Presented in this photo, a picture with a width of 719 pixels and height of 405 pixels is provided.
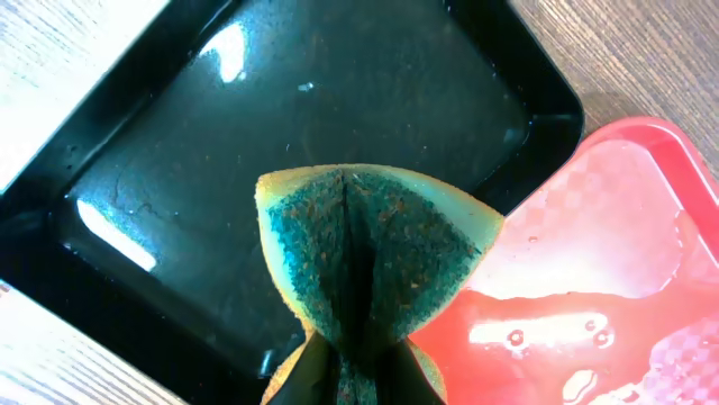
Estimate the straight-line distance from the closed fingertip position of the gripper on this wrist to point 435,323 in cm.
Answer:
17.5

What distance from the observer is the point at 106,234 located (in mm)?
216

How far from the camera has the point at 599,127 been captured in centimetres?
23.2

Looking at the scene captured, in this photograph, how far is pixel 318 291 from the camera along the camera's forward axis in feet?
0.240

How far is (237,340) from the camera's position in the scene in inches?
9.55

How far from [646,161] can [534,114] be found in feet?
0.297

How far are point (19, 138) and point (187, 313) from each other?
0.136 metres

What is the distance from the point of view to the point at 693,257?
0.857ft

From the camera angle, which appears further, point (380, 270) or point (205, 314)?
point (205, 314)

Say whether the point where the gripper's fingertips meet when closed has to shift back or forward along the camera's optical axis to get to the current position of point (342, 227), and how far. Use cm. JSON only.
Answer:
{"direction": "back", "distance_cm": 1.8}

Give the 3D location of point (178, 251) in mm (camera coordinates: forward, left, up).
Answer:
(223, 112, -29)

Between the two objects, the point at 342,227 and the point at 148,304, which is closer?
the point at 342,227

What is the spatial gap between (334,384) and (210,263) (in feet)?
0.590

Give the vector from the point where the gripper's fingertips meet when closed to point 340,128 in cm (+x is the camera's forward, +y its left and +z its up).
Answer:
(11.9, 1.1, 7.7)

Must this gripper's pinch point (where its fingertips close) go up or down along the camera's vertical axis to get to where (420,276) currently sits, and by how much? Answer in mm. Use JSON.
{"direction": "up", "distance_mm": 19}

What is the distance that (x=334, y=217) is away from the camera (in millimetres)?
77

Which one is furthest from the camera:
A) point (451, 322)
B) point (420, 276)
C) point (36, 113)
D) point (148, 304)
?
point (451, 322)

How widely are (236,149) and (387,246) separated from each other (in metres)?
0.161

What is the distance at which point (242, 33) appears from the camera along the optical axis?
0.643ft

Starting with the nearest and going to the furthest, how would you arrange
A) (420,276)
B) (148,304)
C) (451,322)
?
1. (420,276)
2. (148,304)
3. (451,322)

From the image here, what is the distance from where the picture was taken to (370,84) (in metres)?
0.209

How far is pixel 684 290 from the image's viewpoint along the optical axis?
0.879 feet

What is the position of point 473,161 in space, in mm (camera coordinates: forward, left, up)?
(227, -70, 26)

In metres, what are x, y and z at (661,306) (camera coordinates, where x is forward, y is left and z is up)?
(0.270, -0.225, -0.077)

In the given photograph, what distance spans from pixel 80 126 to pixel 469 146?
0.207 meters

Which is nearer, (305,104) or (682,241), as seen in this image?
(305,104)

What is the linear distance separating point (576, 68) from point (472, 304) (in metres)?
0.165
